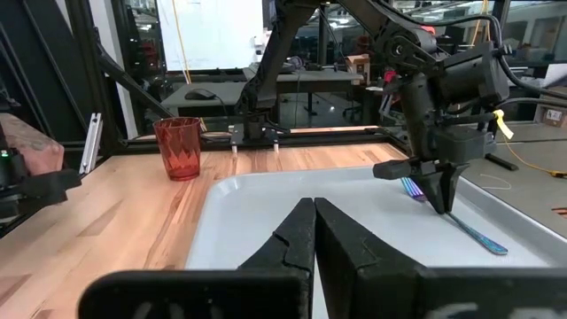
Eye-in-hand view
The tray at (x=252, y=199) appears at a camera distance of 0.49 m.
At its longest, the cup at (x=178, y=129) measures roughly 0.12 m.
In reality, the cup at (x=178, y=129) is 0.07 m wide.
